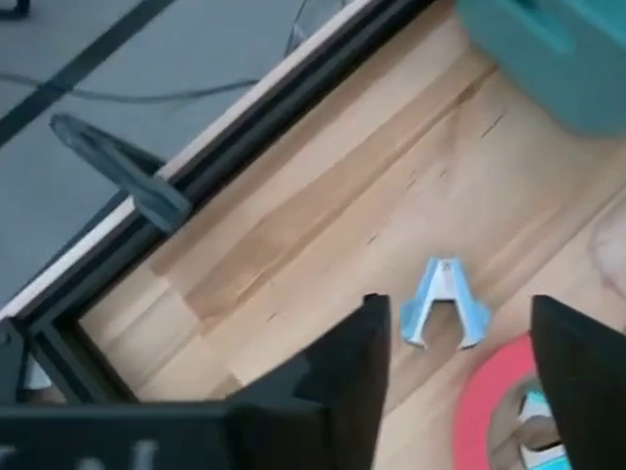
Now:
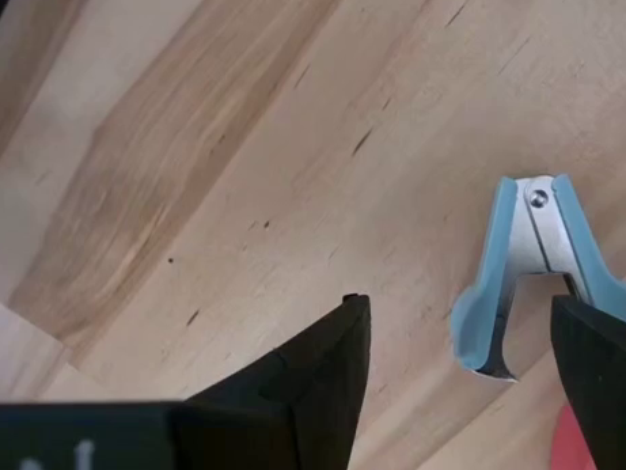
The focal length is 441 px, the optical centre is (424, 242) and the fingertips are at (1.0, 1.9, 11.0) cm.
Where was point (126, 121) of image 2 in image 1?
[274, 219]
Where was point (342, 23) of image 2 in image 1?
[371, 193]
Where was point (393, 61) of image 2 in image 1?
[389, 209]
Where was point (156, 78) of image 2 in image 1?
[292, 203]
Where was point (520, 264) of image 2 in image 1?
[435, 294]
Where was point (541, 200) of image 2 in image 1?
[447, 267]
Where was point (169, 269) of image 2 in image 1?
[269, 288]
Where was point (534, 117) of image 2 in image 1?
[449, 235]
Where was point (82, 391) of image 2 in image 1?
[199, 353]
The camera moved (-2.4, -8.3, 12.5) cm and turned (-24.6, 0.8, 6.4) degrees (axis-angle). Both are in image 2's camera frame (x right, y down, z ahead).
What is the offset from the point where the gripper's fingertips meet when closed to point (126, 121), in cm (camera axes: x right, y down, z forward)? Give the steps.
In image 1: (274, 219)
Lens distortion: small
Without the rotation = (274, 219) rotated by (24.6, -0.8, -6.4) degrees = (236, 32)
Shift in x = 236 - 126 = 110 px
Pixels from centre = 236 - 424 = -188 px
Depth = (focal length * move right - pixels from centre * move ahead) / shift = (441 * (-2.4) - (-188) * 12.5) / 110 = (-1058.4 - (-2350)) / 110 = 1291.6 / 110 = 11.7 cm
Right of the camera = (x - centre x) * depth / focal length = (126 - 424) * 11.7 / 441 = -7.9 cm
Down from the camera = (y - centre y) * depth / focal length = (121 - 242) * 11.7 / 441 = -3.2 cm
Offset = (right, down, depth) - fingertips = (-7.9, -3.2, 11.7) - (1.0, 1.9, 11.0) = (-8.9, -5.1, 0.7) cm
Between the fingers? no
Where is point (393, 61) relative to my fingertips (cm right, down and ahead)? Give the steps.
In image 1: (389, 209)
Lens distortion: small
Without the rotation = (389, 209) rotated by (24.6, -0.8, -6.4) degrees = (362, 4)
Shift in y = 4 - 61 = -57 px
Pixels from centre = 4 - 242 = -238 px
Depth = (focal length * move down - pixels from centre * move ahead) / shift = (441 * (-8.3) - (-238) * 12.5) / (-57) = (-3660.3 - (-2975)) / (-57) = -685.3 / (-57) = 12.0 cm
Right of the camera = (x - centre x) * depth / focal length = (393 - 424) * 12.0 / 441 = -0.8 cm
Down from the camera = (y - centre y) * depth / focal length = (61 - 242) * 12.0 / 441 = -4.9 cm
Offset = (right, down, depth) - fingertips = (-0.8, -4.9, 12.0) - (1.0, 1.9, 11.0) = (-1.8, -6.8, 1.0) cm
Between the fingers? no
